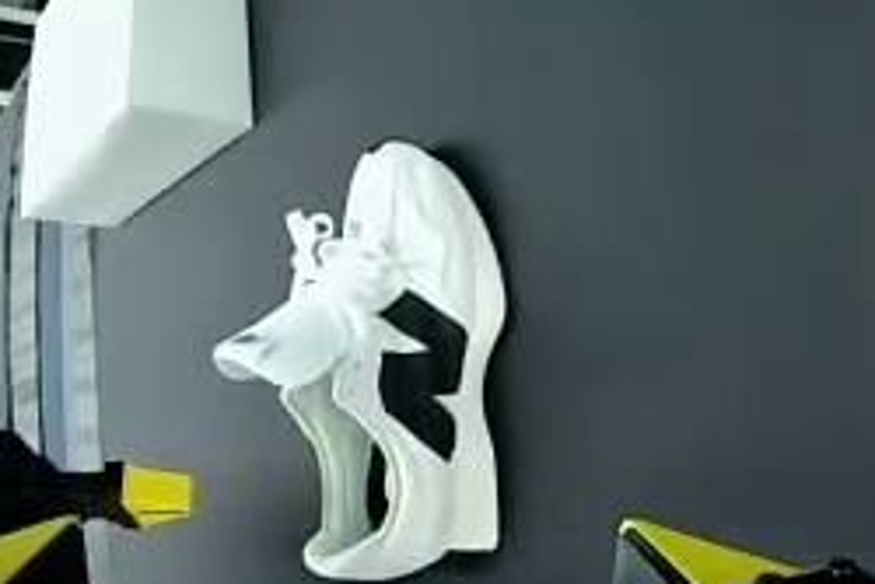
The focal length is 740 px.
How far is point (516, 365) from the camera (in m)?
0.462
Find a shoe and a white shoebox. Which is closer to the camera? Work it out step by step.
Shoe: at (376, 351), depth ≈ 43.8 cm
White shoebox: at (141, 85), depth ≈ 64.8 cm
Comparison: 43.8 < 64.8
Closer: shoe
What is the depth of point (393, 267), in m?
0.462
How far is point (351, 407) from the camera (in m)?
0.419
